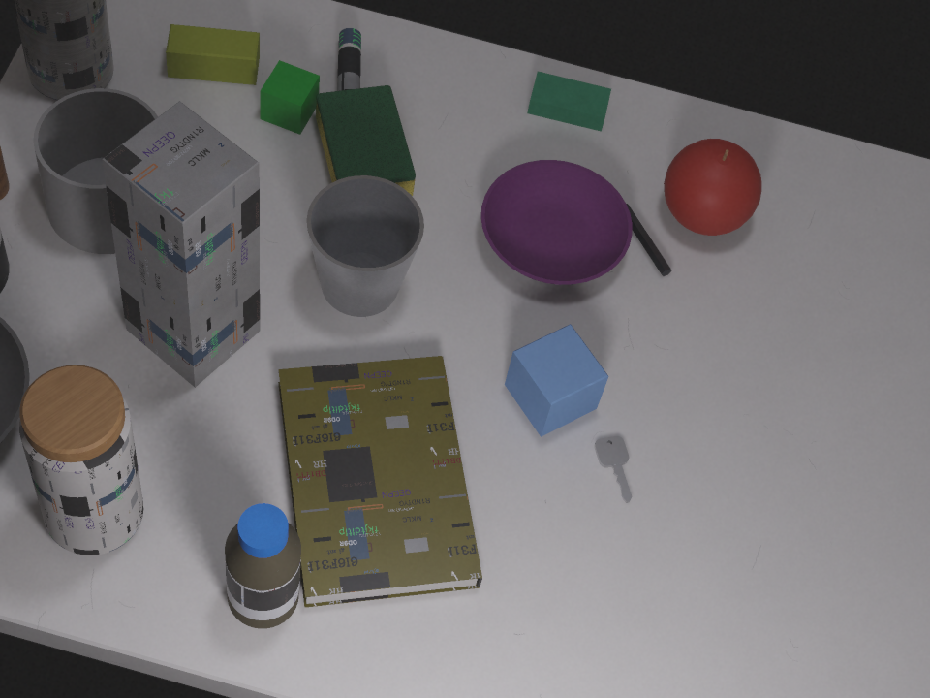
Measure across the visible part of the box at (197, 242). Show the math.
Physical span ~ 9.7 cm
Endpoints: (115, 254), (259, 234)
Apparent span = sqrt((259 - 115)**2 + (254 - 234)**2) = 145 px
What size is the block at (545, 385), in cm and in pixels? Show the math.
Physical span ~ 6.5 cm
Endpoints: (518, 405), (592, 353)
Apparent span = sqrt((592 - 518)**2 + (405 - 353)**2) = 90 px
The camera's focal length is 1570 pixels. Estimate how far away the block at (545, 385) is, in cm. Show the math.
Depth = focal length * physical span / apparent span = 1570 * 6.5 / 90 = 113.4 cm
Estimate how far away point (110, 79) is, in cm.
122.8
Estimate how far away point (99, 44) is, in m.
1.181
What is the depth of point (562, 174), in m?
1.211
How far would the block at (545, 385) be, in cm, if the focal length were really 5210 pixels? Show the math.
Depth = focal length * physical span / apparent span = 5210 * 6.5 / 90 = 376.3 cm
